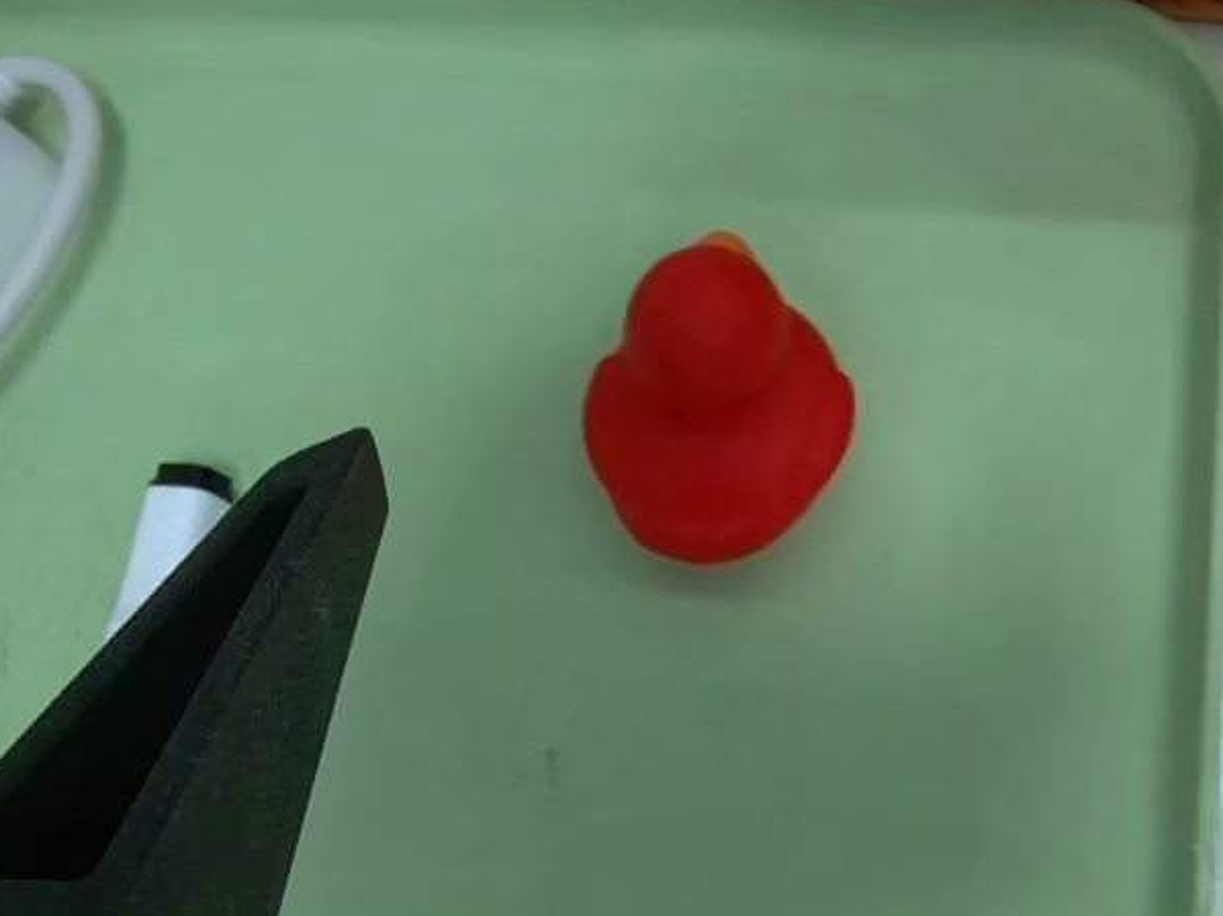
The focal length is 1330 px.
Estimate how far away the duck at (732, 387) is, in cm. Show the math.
True span ≈ 4.4 cm
Edge pixels: (607, 495), (809, 322)
Span in pixels = √((809 − 607)² + (495 − 322)²) = 266 px
Depth = focal length × true span / span in pixels = 1330 × 4.4 / 266 = 22.0 cm
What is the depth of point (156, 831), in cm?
7.6
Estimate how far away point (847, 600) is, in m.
0.23
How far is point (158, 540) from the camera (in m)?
0.24
